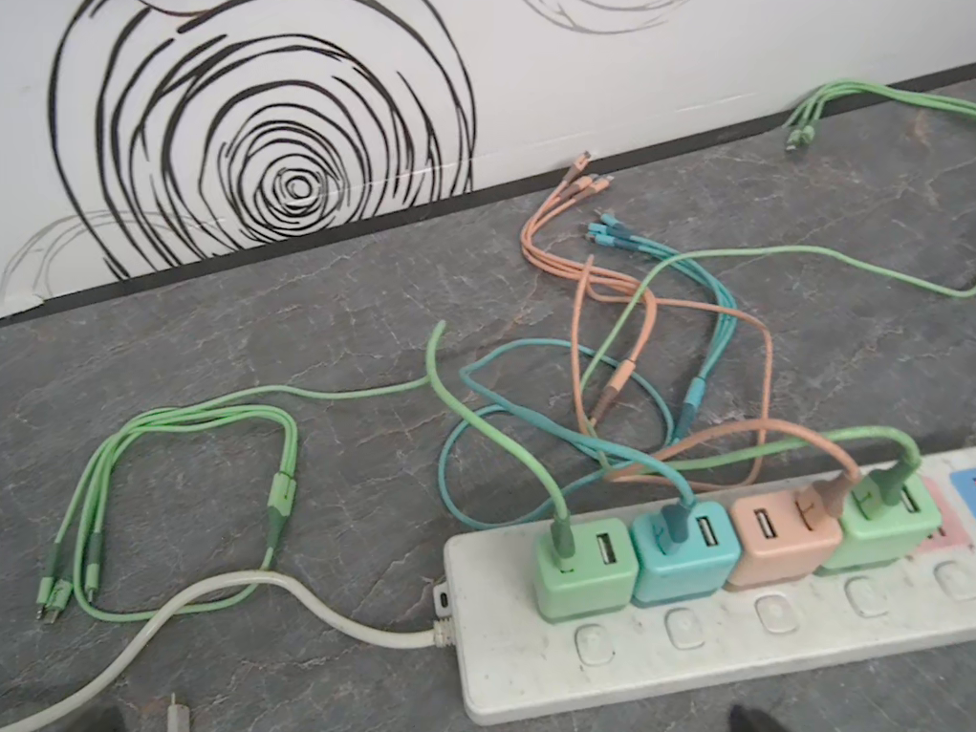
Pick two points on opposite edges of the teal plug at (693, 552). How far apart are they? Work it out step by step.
True span ≈ 4.2 cm
Endpoints: (637, 556), (741, 549)
Span in pixels = √((741 − 637)² + (556 − 549)²) = 104 px
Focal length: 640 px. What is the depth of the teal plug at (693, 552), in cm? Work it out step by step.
Depth = focal length × true span / span in pixels = 640 × 4.2 / 104 = 25.8 cm
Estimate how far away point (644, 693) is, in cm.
28.8
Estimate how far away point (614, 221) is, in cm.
47.7
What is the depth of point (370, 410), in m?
0.410
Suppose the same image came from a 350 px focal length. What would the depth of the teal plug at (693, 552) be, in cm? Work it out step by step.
Depth = focal length × true span / span in pixels = 350 × 4.2 / 104 = 14.1 cm
